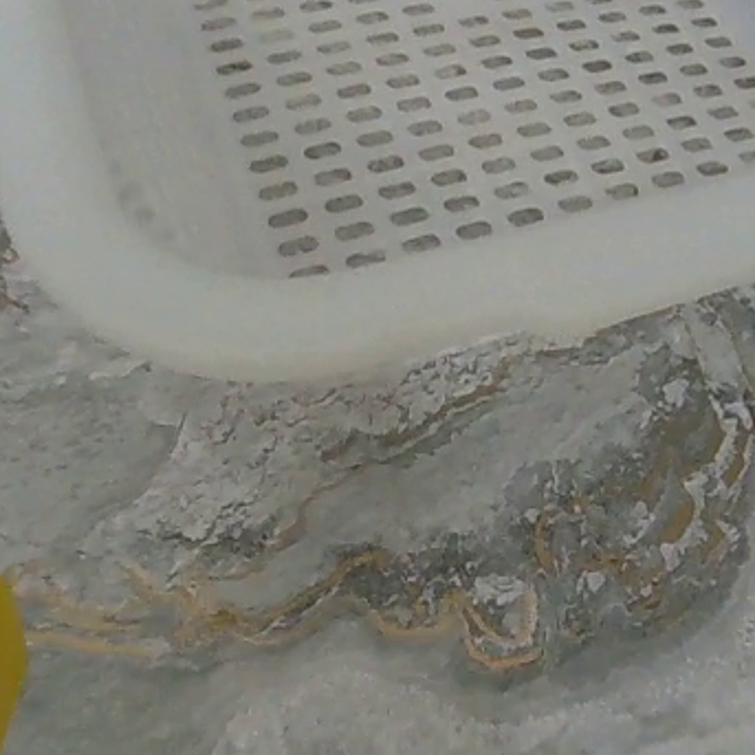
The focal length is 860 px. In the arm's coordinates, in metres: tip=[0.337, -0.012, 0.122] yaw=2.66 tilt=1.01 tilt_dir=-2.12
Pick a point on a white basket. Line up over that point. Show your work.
White basket: pixel (386, 298)
Going straight down, the gripper lands at: (387, 718)
Offset right in the image ~ -0.007 m
Offset up in the image ~ 0.038 m
Image right, in the arm's axes = (cos(yaw), sin(yaw)) = (cos(2.66), sin(2.66)) = (-0.886, 0.463)
Image up, in the arm's axes = (-sin(yaw), cos(yaw)) = (-0.463, -0.886)
Move = offset right * image right + offset up * image up = -0.007 * (-0.886, 0.463) + 0.038 * (-0.463, -0.886) = (-0.011, -0.037) m
New position = tip + move = (0.337, -0.012) + (-0.011, -0.037) = (0.326, -0.049) m
Distance to move = sqrt((-0.011)**2 + (-0.037)**2) = 0.039 m
Lined up before moving (within 0.02 m)? 0.039 >= 0.02, so no
